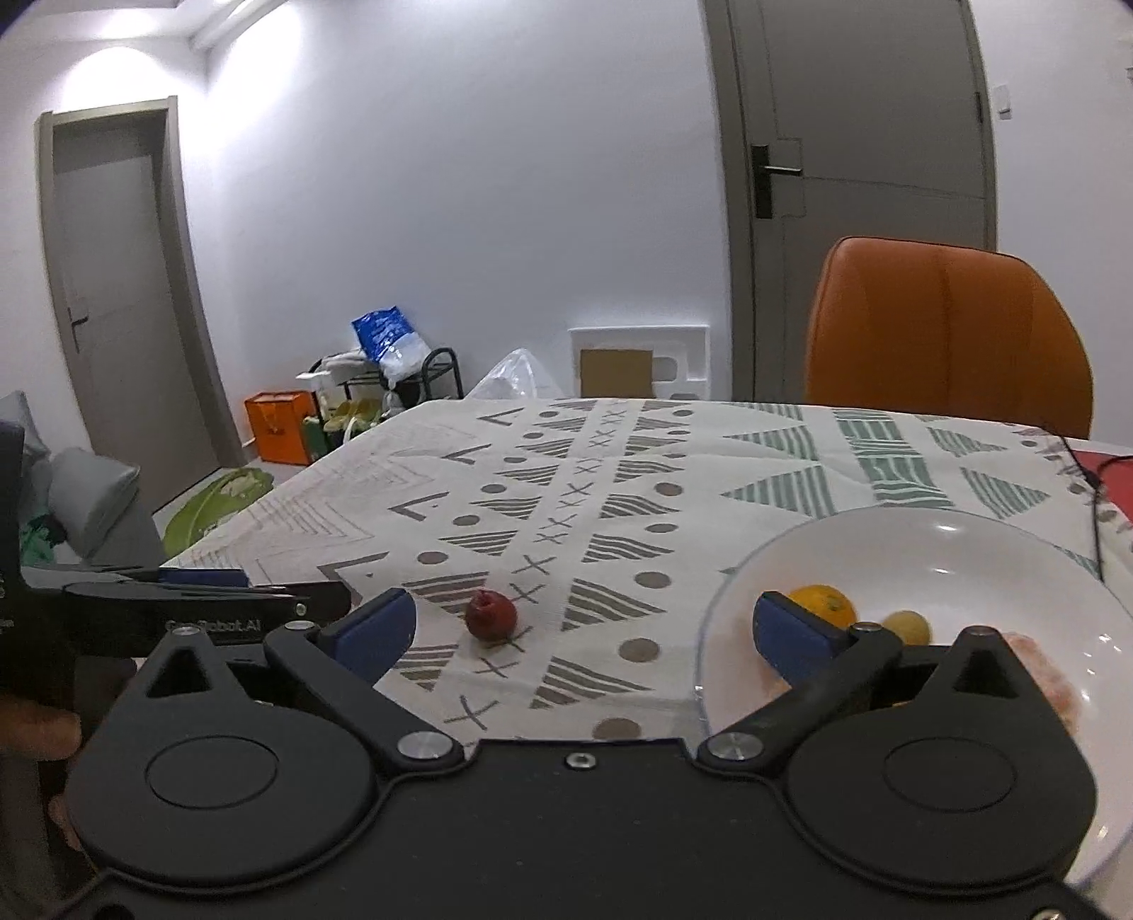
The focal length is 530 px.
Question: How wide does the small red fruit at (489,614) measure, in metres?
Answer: Roughly 0.026 m.

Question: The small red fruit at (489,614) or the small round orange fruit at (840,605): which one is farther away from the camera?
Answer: The small red fruit.

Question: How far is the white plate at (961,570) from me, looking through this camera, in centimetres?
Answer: The depth is 21.2 cm.

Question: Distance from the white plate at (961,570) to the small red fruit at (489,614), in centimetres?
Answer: 23.8 cm or so.

